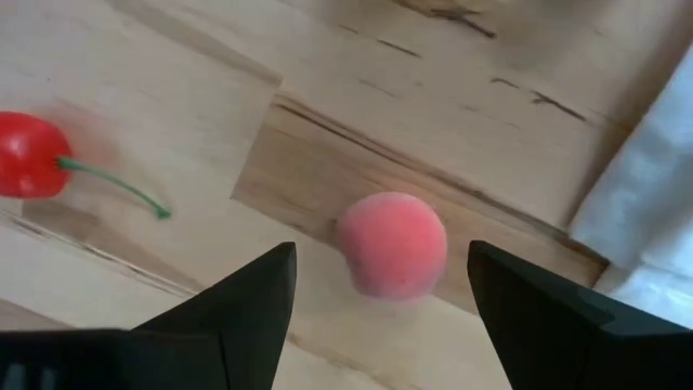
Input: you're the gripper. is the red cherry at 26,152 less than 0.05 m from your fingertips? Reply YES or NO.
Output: NO
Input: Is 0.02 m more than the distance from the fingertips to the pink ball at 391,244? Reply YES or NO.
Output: YES
